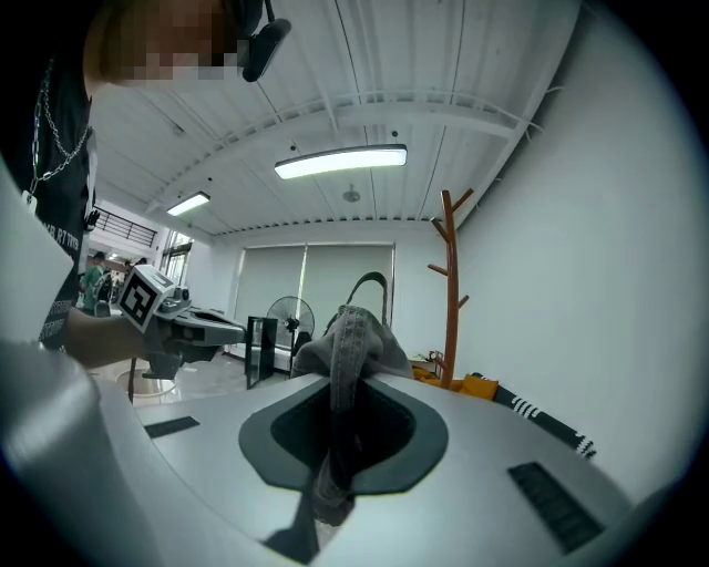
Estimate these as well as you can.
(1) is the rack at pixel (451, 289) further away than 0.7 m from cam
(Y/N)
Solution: N
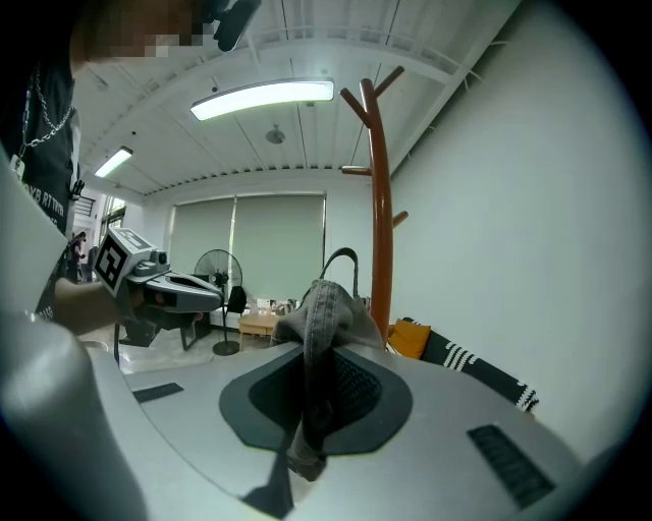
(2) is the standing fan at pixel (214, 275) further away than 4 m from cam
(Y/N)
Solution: N
